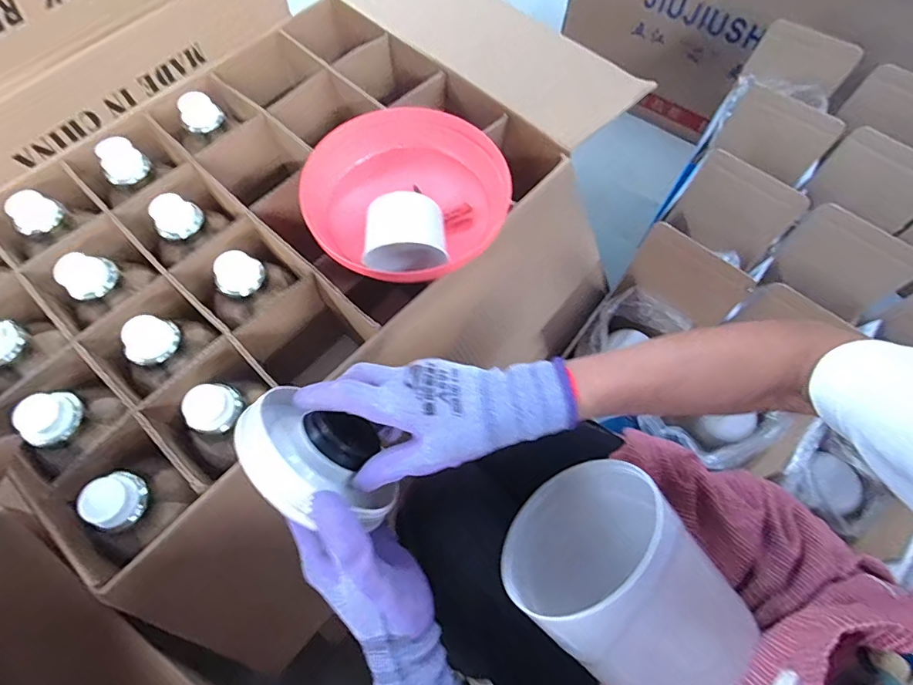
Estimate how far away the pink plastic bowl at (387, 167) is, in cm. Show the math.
Opposite edges: (298, 194), (512, 194)
Real span: about 24.8 cm
Span in pixels = 512 - 298 = 214 px
Focal length: about 470 px
Distance from the camera = focal length * real span / span in pixels = 470 * 24.8 / 214 = 54.5 cm
